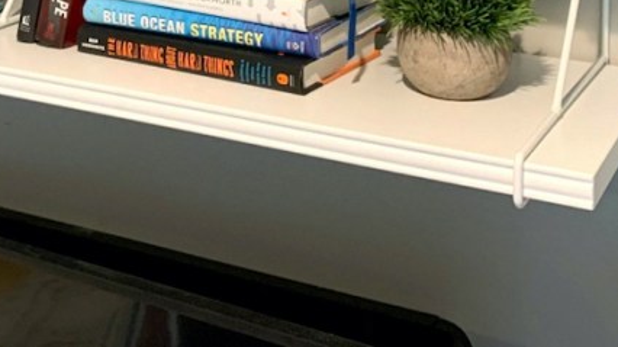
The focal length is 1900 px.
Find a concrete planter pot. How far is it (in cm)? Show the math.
Pixel: (453, 64)
Opposite edges: (399, 55), (508, 76)
Apparent size = sqrt((508 - 399)^2 + (76 - 55)^2) = 111 px
True size: about 9.5 cm
Distance from the camera = focal length * true size / apparent size = 1900 * 9.5 / 111 = 162.6 cm
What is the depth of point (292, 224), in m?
1.94
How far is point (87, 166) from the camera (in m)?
2.06
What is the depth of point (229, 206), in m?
1.98
